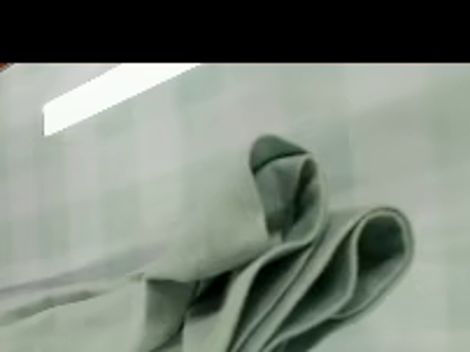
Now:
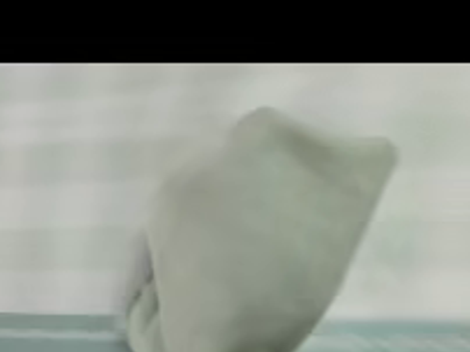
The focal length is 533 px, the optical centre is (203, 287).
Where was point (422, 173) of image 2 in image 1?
out of view
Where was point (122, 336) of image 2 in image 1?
out of view
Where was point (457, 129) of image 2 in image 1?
out of view
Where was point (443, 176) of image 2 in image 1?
out of view
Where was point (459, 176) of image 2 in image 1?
out of view
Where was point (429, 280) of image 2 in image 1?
out of view
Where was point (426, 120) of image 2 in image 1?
out of view
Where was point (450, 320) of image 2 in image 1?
out of view
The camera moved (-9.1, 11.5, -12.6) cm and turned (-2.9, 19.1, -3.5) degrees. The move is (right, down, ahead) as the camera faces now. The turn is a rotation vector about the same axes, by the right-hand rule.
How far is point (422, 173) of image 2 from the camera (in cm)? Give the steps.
Same point in image 1: out of view, so can't triangulate
Depth by eye: about 37.8 cm
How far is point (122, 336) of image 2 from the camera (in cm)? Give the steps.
Same point in image 1: out of view, so can't triangulate
Depth by eye: about 45.6 cm
